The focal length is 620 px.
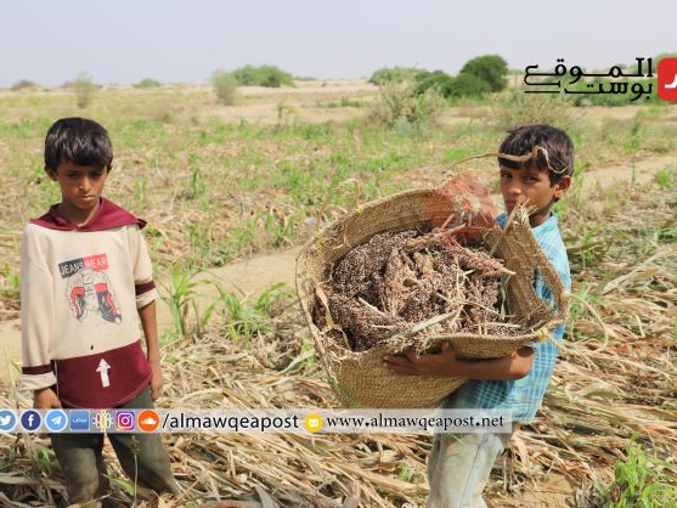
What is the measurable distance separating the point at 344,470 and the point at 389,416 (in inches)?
13.0

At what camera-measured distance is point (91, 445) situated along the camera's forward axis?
6.31 feet

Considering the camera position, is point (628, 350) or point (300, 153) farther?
point (300, 153)

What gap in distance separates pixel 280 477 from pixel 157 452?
50 cm

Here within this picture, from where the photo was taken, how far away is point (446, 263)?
1.69 metres

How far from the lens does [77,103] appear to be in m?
28.0

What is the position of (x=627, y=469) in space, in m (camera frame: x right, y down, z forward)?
(1.03, 0.77, 2.20)

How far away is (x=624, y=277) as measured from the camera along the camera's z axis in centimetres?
384

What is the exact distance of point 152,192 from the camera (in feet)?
24.9

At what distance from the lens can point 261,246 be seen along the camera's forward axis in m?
5.91

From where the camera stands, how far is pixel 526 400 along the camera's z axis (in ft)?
5.47

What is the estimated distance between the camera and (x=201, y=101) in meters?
31.6

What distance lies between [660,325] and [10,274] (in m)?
4.57

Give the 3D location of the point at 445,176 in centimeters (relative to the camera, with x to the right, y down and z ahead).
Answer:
(30, -21, 171)

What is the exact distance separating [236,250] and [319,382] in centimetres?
305

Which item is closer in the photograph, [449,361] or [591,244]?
[449,361]

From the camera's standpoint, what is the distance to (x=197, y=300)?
4344mm

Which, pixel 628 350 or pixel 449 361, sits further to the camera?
pixel 628 350

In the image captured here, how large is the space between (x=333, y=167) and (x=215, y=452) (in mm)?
7148

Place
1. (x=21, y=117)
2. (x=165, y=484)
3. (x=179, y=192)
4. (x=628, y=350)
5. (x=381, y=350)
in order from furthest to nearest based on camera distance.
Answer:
(x=21, y=117) > (x=179, y=192) > (x=628, y=350) > (x=165, y=484) > (x=381, y=350)

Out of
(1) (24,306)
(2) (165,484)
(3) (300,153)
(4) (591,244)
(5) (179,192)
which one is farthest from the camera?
(3) (300,153)

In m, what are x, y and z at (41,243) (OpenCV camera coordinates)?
(-0.82, -0.03, 1.74)

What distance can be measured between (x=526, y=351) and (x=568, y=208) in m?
4.91
